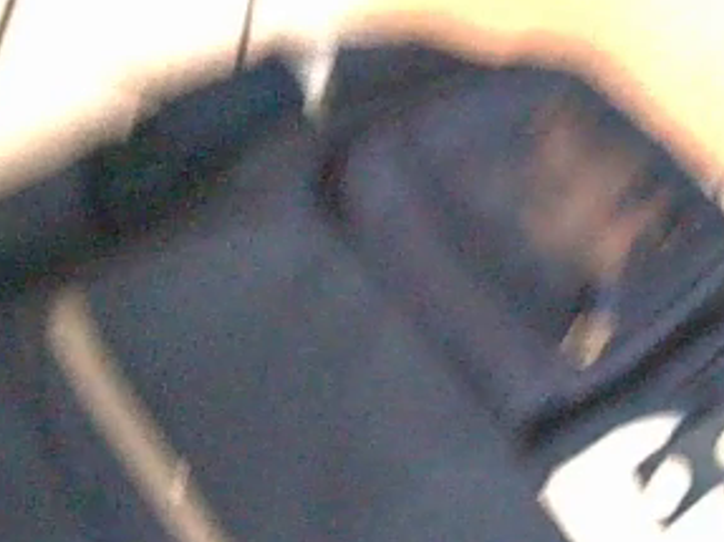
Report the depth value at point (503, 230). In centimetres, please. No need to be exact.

I'd say 38 cm.

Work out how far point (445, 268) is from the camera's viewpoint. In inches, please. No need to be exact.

Roughly 14 in.

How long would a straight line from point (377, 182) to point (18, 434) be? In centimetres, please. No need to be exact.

16 cm or so.

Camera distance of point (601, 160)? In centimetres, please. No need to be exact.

Close to 42 cm.

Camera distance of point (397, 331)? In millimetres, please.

About 320 mm from the camera.

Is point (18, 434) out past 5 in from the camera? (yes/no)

yes

